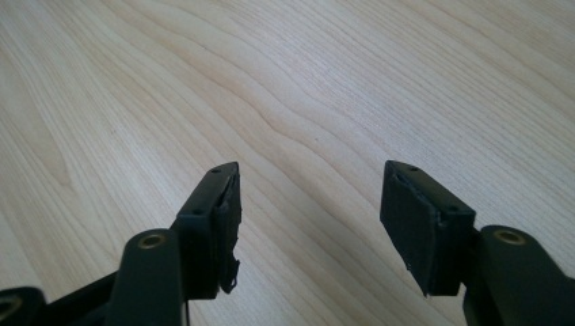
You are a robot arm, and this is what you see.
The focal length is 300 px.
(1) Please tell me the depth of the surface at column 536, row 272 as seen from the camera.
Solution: 5.6 centimeters
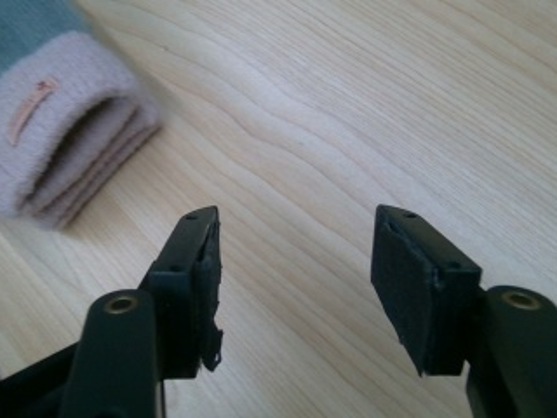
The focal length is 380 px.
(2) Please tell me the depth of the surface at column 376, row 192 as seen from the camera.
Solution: 17.2 centimeters
